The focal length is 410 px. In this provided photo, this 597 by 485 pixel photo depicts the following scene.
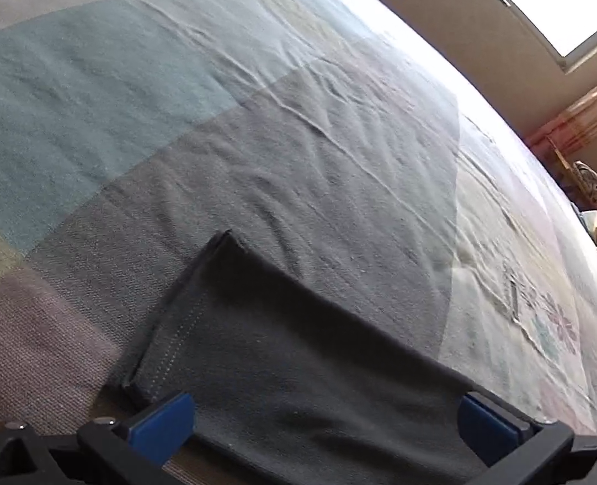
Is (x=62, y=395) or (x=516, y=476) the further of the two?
(x=62, y=395)

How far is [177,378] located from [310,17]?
1.928 feet

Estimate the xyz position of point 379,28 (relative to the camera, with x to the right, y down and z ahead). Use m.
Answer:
(0.181, -0.515, 0.873)

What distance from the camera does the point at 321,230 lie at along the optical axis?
280mm

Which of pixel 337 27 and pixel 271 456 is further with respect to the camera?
pixel 337 27

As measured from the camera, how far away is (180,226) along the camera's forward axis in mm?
215

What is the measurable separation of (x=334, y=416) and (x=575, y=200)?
211.9 cm

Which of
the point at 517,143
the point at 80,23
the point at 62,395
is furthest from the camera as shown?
the point at 517,143

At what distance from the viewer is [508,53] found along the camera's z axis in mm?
2076

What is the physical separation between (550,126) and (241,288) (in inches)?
101.01

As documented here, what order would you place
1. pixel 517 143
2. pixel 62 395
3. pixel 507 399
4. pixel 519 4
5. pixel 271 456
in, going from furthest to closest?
pixel 519 4 > pixel 517 143 > pixel 507 399 > pixel 271 456 > pixel 62 395

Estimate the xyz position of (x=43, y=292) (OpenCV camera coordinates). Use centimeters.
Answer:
(-11.0, 1.8, 15.2)

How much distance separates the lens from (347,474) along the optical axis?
0.587ft

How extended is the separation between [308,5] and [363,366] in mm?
604

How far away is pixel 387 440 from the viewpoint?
0.662 ft

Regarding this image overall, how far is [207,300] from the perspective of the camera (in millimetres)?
190

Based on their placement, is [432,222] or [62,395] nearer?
[62,395]

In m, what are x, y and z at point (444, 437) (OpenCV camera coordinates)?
(0.092, 0.122, 0.228)

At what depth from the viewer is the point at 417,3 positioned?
2.08 meters

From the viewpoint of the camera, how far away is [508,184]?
0.72m

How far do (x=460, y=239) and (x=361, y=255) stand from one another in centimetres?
17.2

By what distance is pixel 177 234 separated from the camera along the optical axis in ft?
0.69

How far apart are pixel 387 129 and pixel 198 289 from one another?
360mm
